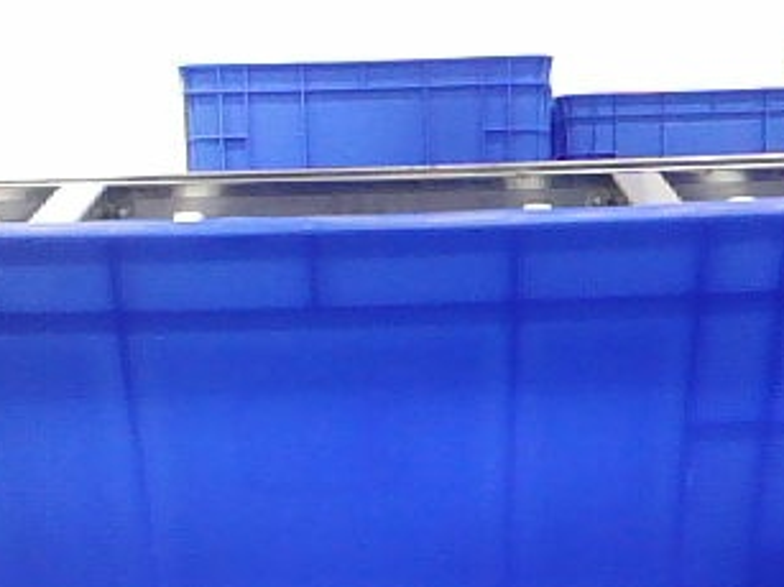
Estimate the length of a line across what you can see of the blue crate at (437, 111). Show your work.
Real span ≈ 37.7 cm
Opposite edges: (188, 120), (551, 108)
Span in the image = √((551 - 188)² + (120 - 108)²) = 363 px
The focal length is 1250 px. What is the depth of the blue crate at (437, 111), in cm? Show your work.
Distance = focal length · real span / span in the image = 1250 · 37.7 / 363 = 129.8 cm
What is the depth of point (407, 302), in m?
0.427
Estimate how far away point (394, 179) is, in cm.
102.1
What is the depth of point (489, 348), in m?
0.434
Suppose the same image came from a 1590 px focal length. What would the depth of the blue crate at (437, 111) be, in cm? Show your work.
Distance = focal length · real span / span in the image = 1590 · 37.7 / 363 = 165.1 cm
